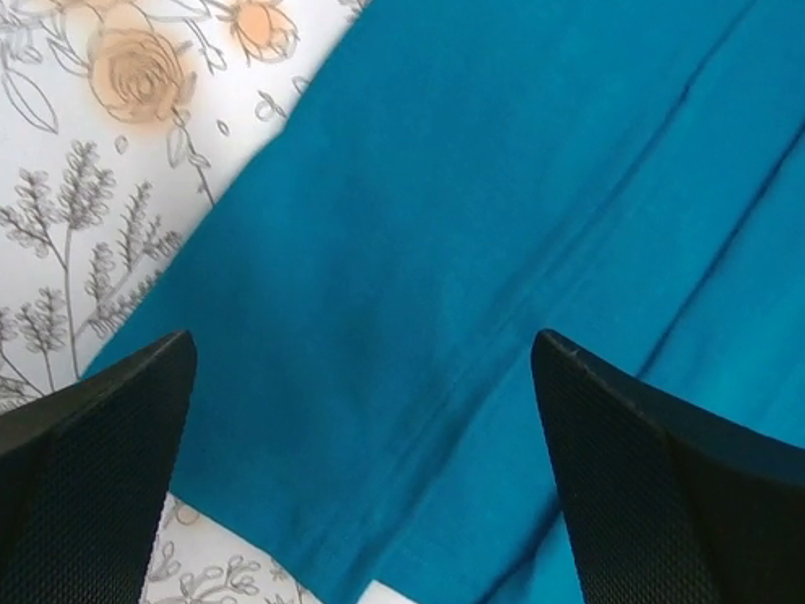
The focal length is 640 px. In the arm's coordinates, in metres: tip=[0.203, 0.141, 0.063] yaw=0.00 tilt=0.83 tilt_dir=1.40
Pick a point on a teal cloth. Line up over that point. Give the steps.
Teal cloth: at (596, 124)
Where the gripper would land: (333, 315)
Offset right in the image ≈ 0.086 m
Offset up in the image ≈ 0.061 m
Image right, in the arm's axes = (cos(yaw), sin(yaw)) = (cos(0.00), sin(0.00)) = (1.000, 0.000)
Image up, in the arm's axes = (-sin(yaw), cos(yaw)) = (0.000, 1.000)
Move = offset right · image right + offset up · image up = 0.086 · (1.000, 0.000) + 0.061 · (0.000, 1.000) = (0.086, 0.061) m
Target = tip + move = (0.203, 0.141) + (0.086, 0.061) = (0.289, 0.202) m
Length of the move = √(0.086² + 0.061²) = 0.105 m
Already lined up (within 0.02 m)? 0.105 ≥ 0.02, so no
